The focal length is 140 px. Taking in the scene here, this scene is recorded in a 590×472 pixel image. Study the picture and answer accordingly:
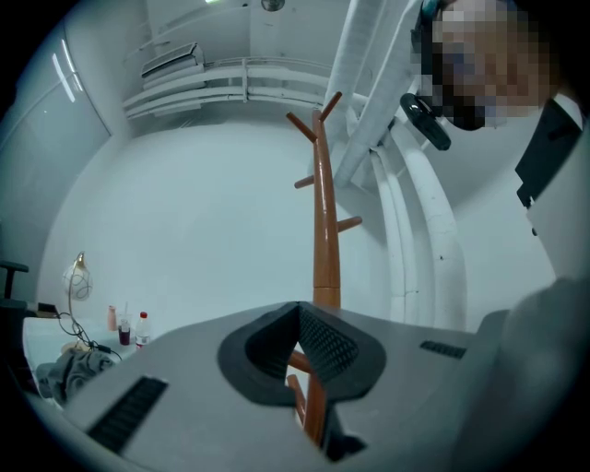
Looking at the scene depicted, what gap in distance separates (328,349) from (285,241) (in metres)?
0.68

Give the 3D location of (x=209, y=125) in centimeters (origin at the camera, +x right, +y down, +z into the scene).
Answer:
(-92.4, -116.6, 112.4)

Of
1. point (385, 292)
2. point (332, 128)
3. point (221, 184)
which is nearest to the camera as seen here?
point (332, 128)

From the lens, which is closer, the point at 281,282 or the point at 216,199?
the point at 281,282

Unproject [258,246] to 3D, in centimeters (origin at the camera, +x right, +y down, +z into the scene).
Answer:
(-19.2, 6.6, 70.2)

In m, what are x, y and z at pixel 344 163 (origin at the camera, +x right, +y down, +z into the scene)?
(0.309, -0.448, 0.801)

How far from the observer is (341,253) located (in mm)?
752

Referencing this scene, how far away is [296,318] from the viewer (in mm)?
96

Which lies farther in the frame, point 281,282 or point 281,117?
point 281,117

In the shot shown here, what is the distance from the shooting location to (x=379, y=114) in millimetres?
459

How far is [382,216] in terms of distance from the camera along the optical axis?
912mm

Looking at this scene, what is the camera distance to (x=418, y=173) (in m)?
0.35

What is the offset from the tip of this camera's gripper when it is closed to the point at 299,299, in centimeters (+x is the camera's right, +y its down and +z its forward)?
(0.8, 25.7, 51.3)

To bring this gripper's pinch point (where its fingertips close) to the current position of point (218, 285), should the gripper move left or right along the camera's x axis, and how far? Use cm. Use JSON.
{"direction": "left", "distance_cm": 37.3}

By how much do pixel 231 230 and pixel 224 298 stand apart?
1.138ft

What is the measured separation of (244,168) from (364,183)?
0.91 metres

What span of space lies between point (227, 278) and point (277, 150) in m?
1.02

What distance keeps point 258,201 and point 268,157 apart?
1.460 ft

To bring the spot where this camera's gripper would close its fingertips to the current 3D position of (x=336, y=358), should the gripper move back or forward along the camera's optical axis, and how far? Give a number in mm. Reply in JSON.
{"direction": "back", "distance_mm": 52}

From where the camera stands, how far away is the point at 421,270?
20.05 inches

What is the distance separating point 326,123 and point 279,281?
32.56 inches

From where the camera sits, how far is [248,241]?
0.70 m

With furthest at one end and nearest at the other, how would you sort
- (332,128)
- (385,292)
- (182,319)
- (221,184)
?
(221,184) → (385,292) → (332,128) → (182,319)

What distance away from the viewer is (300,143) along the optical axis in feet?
3.71

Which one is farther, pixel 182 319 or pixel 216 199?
pixel 216 199

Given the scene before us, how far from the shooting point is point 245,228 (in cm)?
73.3

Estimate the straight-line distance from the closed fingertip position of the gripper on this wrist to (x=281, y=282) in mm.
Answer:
571
